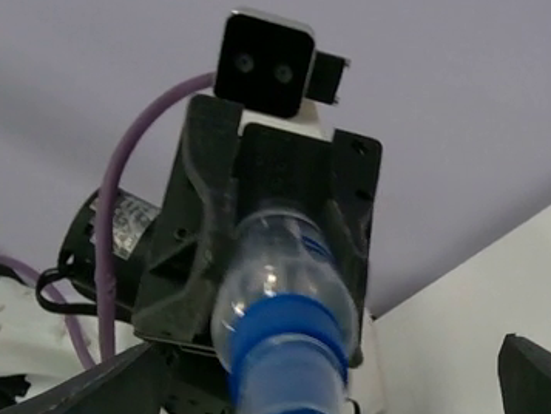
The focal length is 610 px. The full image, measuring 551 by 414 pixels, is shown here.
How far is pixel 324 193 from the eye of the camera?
0.807 ft

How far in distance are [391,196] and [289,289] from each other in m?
0.584

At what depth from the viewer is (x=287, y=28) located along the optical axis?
284mm

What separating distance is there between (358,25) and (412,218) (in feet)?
0.739

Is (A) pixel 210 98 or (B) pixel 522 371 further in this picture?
(A) pixel 210 98

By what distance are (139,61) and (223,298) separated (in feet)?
1.813

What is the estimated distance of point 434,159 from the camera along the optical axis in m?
0.673

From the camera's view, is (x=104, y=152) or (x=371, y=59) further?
(x=104, y=152)

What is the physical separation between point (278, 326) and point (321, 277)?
0.024m

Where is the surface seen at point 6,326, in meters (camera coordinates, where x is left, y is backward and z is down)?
(0.193, -0.460, 0.088)

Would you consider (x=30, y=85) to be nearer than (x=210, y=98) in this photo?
No

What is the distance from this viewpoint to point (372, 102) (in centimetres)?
65.1

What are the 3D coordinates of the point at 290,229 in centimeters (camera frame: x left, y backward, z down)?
(-0.5, -18.0, 0.7)

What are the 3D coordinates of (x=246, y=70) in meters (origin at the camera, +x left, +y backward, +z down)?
(0.012, -0.290, -0.062)

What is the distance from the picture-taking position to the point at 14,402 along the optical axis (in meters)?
0.511

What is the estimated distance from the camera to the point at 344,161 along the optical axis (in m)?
0.256

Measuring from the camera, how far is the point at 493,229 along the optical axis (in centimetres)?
70.5

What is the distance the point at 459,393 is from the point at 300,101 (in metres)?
0.379

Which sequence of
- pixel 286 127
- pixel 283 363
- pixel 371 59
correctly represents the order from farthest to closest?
pixel 371 59 > pixel 286 127 > pixel 283 363

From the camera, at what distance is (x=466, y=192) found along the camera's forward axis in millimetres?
687

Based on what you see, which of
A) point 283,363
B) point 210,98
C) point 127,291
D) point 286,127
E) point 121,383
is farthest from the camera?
point 127,291

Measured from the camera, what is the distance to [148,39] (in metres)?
0.641

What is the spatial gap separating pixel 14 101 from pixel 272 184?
0.521 metres
